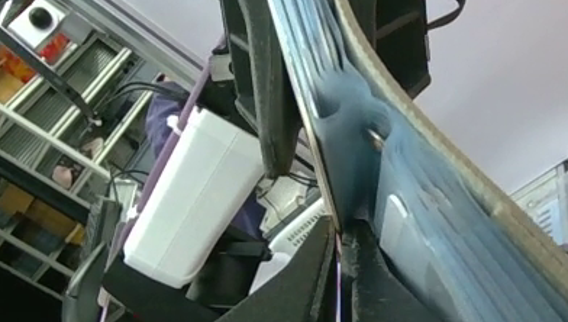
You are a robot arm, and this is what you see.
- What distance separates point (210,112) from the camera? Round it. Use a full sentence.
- Seen from the camera, point (210,112) lies at a depth of 36 cm.
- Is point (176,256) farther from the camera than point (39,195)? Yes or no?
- No.
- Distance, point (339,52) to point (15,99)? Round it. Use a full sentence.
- The distance from point (339,52) to point (15,99) is 477 cm.
